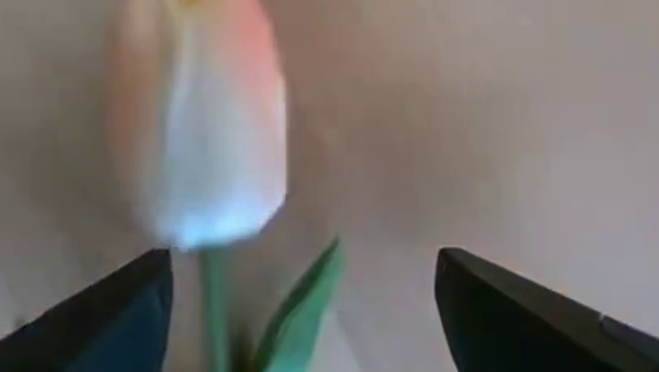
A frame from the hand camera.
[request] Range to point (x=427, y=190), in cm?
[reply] It's about 12.7 cm away.
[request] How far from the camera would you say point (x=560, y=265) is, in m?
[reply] Point (x=560, y=265) sits about 0.135 m away.
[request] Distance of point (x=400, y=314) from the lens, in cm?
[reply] 13.5 cm or so.
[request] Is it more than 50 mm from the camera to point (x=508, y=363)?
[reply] yep
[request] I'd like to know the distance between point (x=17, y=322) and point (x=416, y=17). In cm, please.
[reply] I'd say 12.1 cm.
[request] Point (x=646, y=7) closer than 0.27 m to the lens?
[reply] yep
